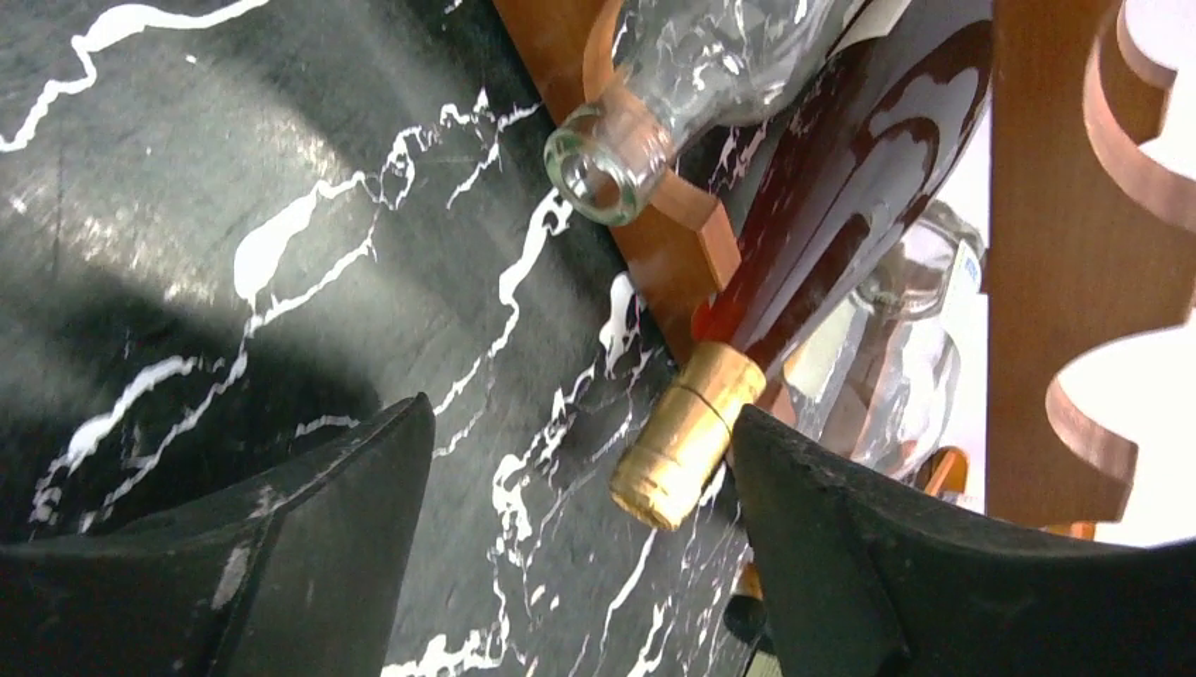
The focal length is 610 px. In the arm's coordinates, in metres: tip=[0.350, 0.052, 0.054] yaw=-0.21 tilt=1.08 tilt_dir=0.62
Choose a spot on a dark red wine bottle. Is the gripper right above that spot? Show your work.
Dark red wine bottle: pixel (846, 184)
Where the gripper would land: (462, 391)
Gap right in the picture ≈ 0.145 m
Gap up in the picture ≈ 0.066 m
Picture right, in the arm's axes = (cos(yaw), sin(yaw)) = (cos(-0.21), sin(-0.21)) = (0.978, -0.208)
Picture up, in the arm's axes = (-sin(yaw), cos(yaw)) = (0.208, 0.978)
Move = gap right × picture right + gap up × picture up = 0.145 × (0.978, -0.208) + 0.066 × (0.208, 0.978) = (0.156, 0.034) m
New position = tip + move = (0.350, 0.052) + (0.156, 0.034) = (0.506, 0.086) m
Distance to move = √(0.156² + 0.034²) = 0.160 m
Lined up (within 0.02 m)? 0.160 ≥ 0.02, so no
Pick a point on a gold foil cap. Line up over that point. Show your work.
Gold foil cap: pixel (687, 439)
Where the gripper would land: (462, 391)
Gap right in the picture ≈ 0.059 m
Gap up in the picture ≈ -0.021 m
Picture right, in the arm's axes = (cos(yaw), sin(yaw)) = (cos(-0.21), sin(-0.21)) = (0.978, -0.208)
Picture up, in the arm's axes = (-sin(yaw), cos(yaw)) = (0.208, 0.978)
Move = gap right × picture right + gap up × picture up = 0.059 × (0.978, -0.208) + (-0.021) × (0.208, 0.978) = (0.053, -0.033) m
New position = tip + move = (0.350, 0.052) + (0.053, -0.033) = (0.403, 0.019) m
Distance to move = √(0.053² + (-0.033)²) = 0.062 m
Lined up before moving (within 0.02 m)? 0.062 ≥ 0.02, so no
